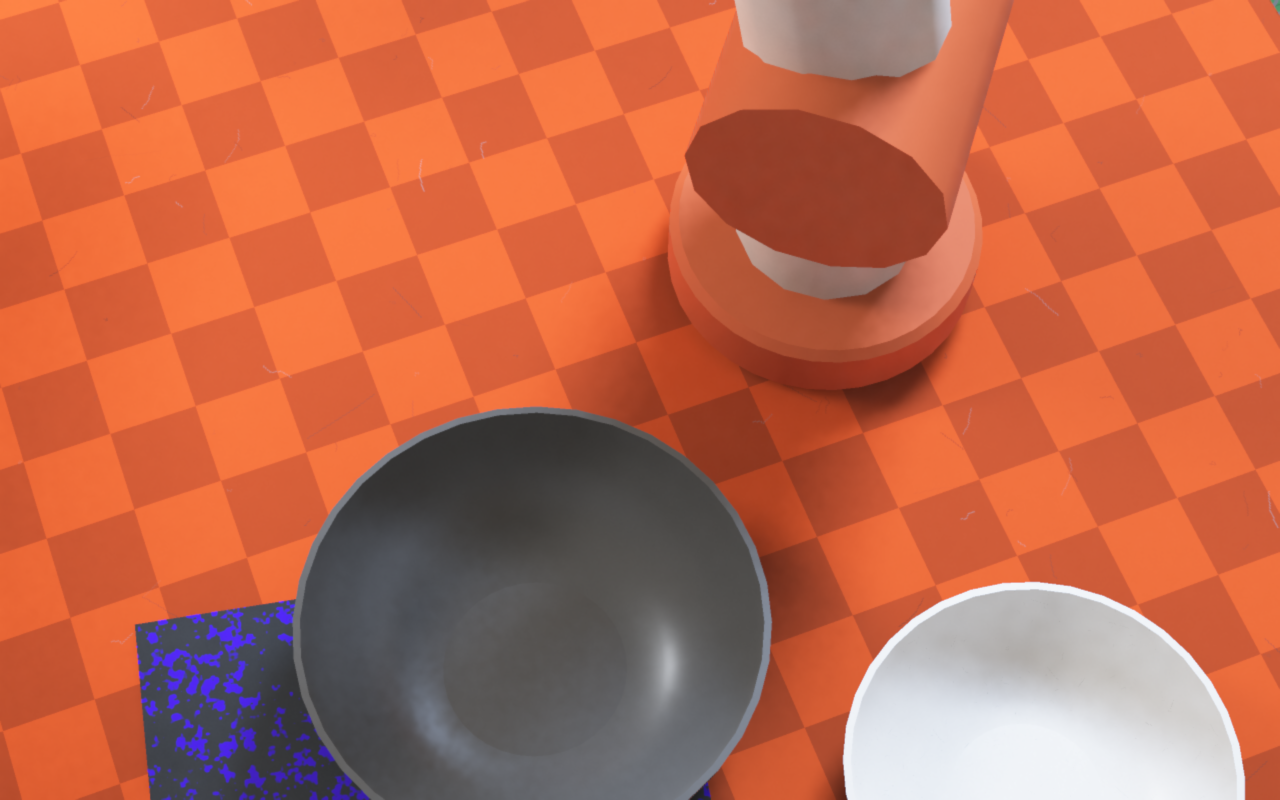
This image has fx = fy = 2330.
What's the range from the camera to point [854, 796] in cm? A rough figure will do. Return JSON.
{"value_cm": 93}
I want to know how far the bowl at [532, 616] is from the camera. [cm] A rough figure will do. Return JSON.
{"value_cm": 100}
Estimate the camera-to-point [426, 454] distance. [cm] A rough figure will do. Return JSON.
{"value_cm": 99}
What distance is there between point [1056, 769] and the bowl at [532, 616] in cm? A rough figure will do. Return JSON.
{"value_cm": 23}
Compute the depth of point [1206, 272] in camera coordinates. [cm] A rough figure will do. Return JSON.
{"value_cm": 109}
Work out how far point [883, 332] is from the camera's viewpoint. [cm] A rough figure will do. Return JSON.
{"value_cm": 104}
